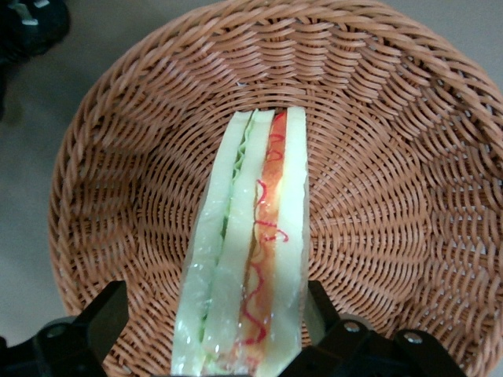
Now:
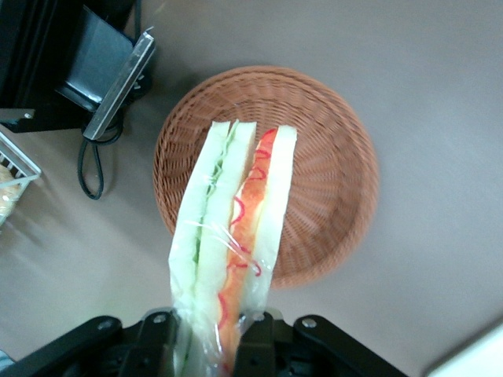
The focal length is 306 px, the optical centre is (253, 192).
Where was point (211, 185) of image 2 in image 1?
moved
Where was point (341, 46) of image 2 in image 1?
out of view
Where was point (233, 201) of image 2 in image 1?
moved
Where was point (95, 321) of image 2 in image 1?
on the gripper
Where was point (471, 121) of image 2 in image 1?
out of view
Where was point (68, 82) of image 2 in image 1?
out of view
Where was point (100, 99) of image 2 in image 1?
out of view
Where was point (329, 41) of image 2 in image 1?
out of view
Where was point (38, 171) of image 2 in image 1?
out of view
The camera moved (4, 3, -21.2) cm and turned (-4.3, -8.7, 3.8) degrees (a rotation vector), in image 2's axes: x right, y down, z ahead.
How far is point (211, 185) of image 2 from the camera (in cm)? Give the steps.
In image 1: it moved, so can't triangulate
Depth by eye ≈ 15.0 cm
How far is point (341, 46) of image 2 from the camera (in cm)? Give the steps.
In image 1: out of view, so can't triangulate
Depth by eye ≈ 37.8 cm
